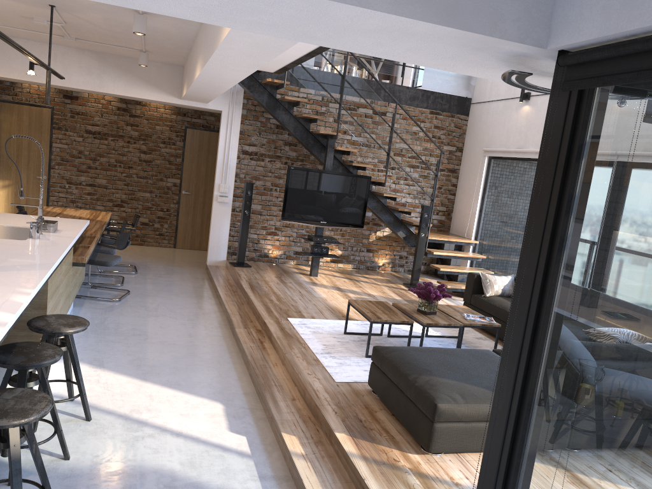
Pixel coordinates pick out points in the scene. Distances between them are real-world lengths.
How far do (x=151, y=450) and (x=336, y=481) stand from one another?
113 cm

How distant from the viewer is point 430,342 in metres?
5.58

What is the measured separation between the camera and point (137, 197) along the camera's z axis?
9619 millimetres

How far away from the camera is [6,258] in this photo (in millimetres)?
3803

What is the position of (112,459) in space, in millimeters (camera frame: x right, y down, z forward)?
(-1218, 1176, 3219)

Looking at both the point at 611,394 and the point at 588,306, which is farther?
the point at 588,306

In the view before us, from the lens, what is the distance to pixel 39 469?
8.42ft

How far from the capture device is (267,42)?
3.11 metres

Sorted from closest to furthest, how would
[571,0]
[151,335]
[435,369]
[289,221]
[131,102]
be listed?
[571,0], [435,369], [151,335], [289,221], [131,102]

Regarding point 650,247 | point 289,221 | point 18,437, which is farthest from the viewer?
point 289,221

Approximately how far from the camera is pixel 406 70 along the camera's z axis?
885cm

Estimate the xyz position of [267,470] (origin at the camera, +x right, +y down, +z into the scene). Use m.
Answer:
(-0.35, 1.27, 3.32)

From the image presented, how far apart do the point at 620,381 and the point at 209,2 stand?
1667mm

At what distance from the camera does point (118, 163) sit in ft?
30.9

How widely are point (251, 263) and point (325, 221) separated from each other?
139 cm

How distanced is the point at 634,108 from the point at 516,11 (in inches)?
18.0

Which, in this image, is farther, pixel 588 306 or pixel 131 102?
pixel 131 102

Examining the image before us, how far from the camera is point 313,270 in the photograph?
26.4 ft

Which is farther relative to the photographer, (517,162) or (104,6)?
(517,162)

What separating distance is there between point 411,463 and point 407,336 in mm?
2474

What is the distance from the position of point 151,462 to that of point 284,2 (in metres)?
2.65

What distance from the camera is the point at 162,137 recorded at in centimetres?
955

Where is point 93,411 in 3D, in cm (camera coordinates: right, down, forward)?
(-155, 105, 375)
